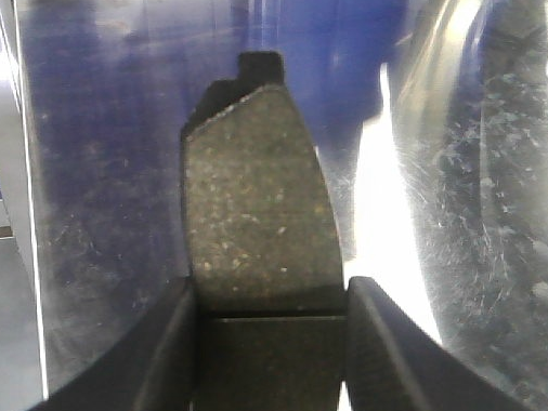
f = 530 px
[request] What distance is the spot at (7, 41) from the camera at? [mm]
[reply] 552mm
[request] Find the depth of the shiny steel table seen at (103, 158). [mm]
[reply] 361mm
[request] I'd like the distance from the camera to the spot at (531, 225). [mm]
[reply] 398mm
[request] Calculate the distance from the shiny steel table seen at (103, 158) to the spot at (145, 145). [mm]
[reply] 31mm
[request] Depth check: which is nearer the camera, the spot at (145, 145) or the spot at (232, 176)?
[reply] the spot at (232, 176)
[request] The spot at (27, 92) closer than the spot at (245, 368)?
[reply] no
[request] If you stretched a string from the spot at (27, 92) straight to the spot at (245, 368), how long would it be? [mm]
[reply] 340mm
